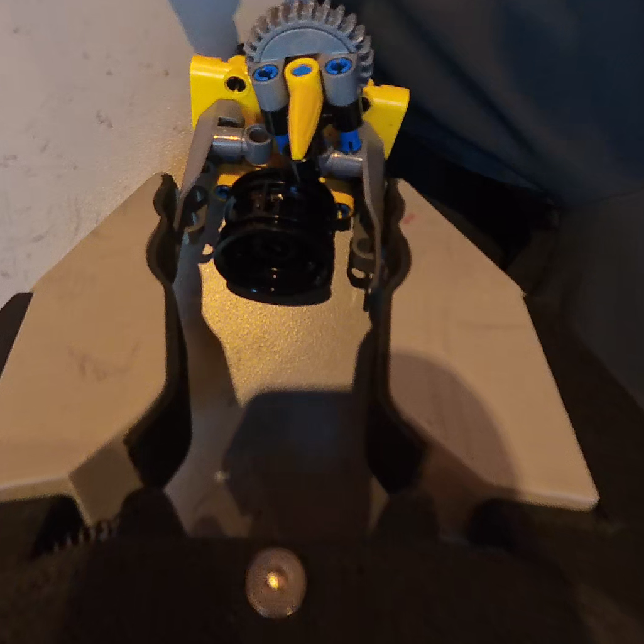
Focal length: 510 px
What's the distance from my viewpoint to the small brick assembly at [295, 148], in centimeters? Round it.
11 centimeters.

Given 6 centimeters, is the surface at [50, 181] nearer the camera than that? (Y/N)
N.

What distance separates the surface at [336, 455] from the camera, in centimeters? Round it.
15 centimeters.

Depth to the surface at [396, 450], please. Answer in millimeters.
77 millimeters.

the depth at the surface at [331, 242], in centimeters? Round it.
12 centimeters.

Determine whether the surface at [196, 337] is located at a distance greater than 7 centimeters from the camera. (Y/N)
Y.

